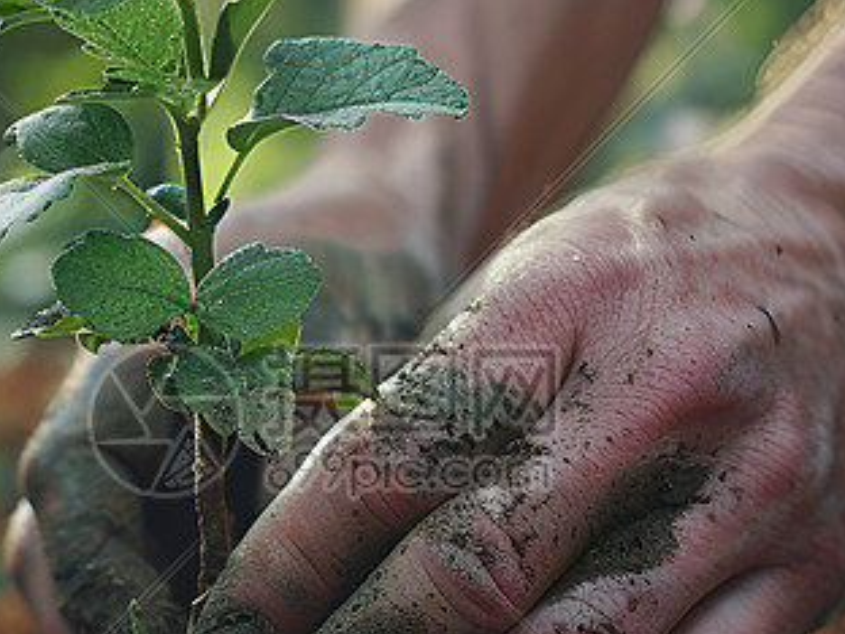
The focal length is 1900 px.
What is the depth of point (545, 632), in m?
0.471
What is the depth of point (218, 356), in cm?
43.1
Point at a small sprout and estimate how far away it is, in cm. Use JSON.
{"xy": [174, 74], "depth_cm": 43.2}
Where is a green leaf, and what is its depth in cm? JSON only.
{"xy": [342, 88], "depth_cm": 42.2}
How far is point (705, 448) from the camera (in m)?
0.501
